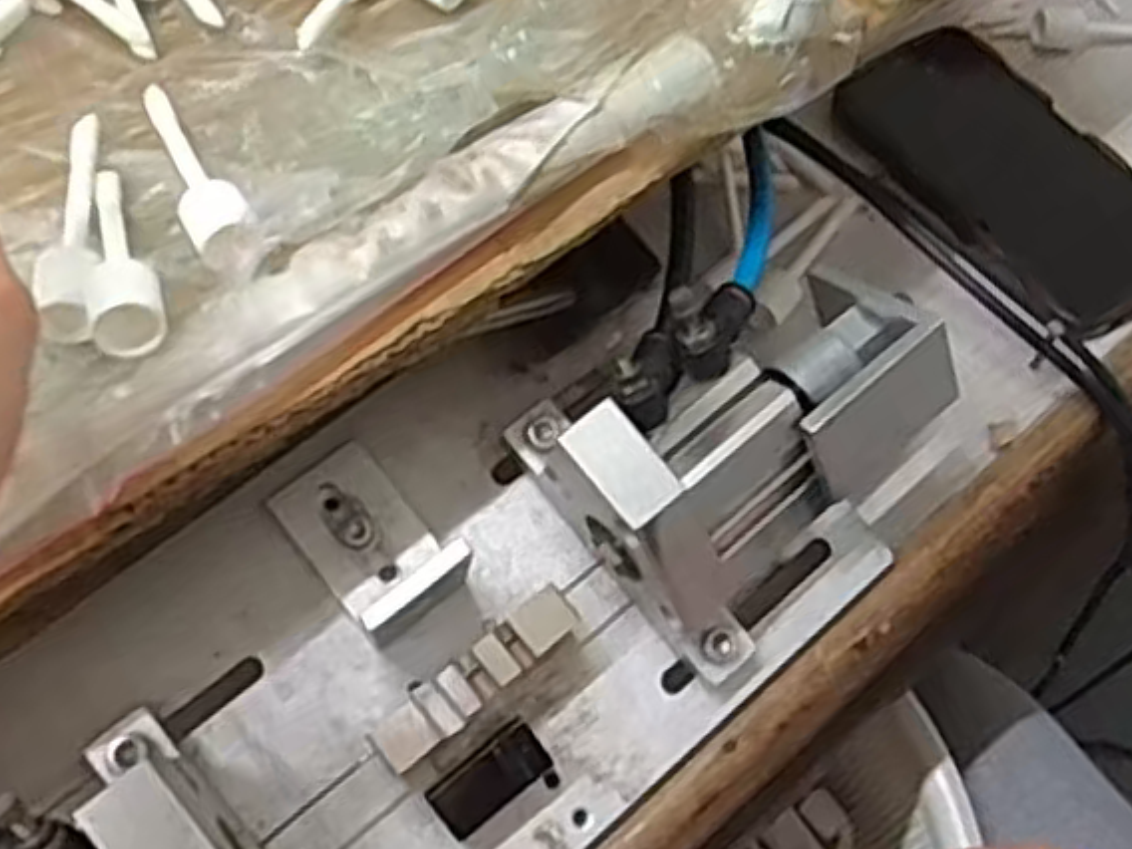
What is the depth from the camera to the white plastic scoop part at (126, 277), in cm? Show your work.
Edge pixels: (111, 169), (129, 360)
True size parallel to the image plane ≈ 5.3 cm
Size in pixels = √((129 - 111)² + (360 - 169)²) = 192 px
Focal length ≈ 1230 px
Distance = focal length × true size / size in pixels = 1230 × 5.3 / 192 = 34.0 cm
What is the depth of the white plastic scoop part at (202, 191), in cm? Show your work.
Edge pixels: (145, 89), (236, 257)
True size parallel to the image plane ≈ 5.6 cm
Size in pixels = √((236 - 145)² + (257 - 89)²) = 191 px
Distance = focal length × true size / size in pixels = 1230 × 5.6 / 191 = 36.1 cm
